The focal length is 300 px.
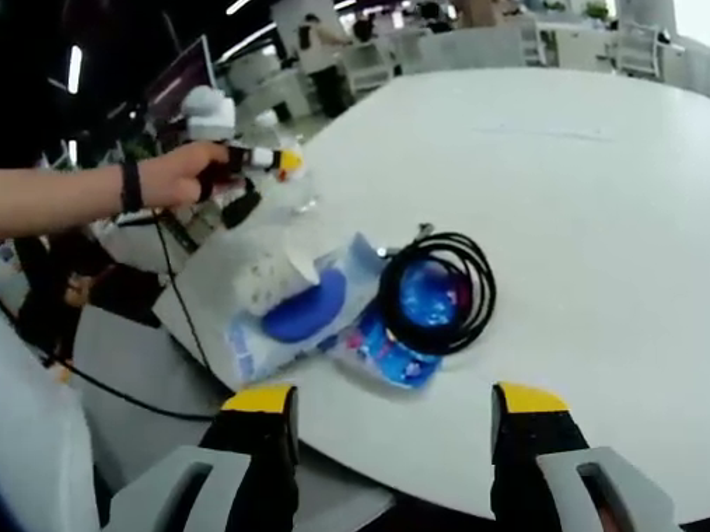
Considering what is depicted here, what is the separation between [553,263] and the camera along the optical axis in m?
0.252

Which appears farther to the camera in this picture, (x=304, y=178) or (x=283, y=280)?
(x=304, y=178)

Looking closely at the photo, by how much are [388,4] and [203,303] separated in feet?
12.633

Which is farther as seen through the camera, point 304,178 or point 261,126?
point 304,178

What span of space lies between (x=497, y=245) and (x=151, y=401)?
0.481m

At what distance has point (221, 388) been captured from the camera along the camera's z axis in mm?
312

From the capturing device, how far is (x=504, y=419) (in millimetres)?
75

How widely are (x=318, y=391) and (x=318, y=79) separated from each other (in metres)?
3.558

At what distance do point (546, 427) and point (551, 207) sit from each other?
12.68 inches

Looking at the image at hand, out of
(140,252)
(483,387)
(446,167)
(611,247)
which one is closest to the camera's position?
(483,387)

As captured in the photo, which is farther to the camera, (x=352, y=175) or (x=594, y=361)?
(x=352, y=175)

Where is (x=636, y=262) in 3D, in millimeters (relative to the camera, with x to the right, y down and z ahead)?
(289, 0, 204)

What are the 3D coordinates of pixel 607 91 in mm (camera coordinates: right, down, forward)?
(665, -471, 473)

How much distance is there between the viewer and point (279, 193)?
586 millimetres

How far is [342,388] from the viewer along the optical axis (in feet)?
0.832

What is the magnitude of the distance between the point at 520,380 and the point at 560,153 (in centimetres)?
37.3

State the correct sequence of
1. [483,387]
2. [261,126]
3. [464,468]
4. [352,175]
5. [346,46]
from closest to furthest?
[464,468] → [483,387] → [261,126] → [352,175] → [346,46]

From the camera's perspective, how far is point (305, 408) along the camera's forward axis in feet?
0.825

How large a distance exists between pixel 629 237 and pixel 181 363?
596 mm

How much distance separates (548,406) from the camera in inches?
2.91

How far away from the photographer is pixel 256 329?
0.333 meters

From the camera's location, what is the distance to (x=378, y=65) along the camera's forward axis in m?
2.408

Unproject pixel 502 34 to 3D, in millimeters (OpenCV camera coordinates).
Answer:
(529, -876, 759)
